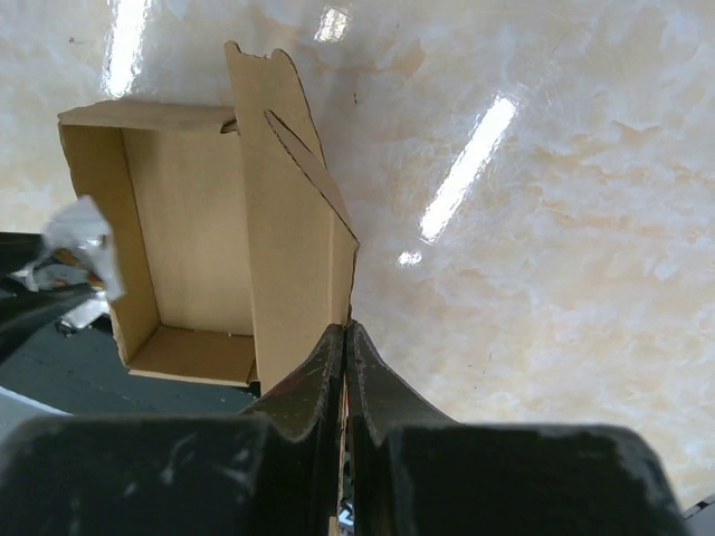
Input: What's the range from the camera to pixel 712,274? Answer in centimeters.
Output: Approximately 29.5 cm.
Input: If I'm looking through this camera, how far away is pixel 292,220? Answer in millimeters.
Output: 214 mm.
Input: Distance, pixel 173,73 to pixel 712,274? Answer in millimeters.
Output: Somewhere around 375 mm.
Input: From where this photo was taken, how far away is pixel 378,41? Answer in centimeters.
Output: That's 24.5 cm.
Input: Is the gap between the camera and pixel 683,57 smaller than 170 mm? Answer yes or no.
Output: no
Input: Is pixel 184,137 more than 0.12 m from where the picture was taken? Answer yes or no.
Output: yes
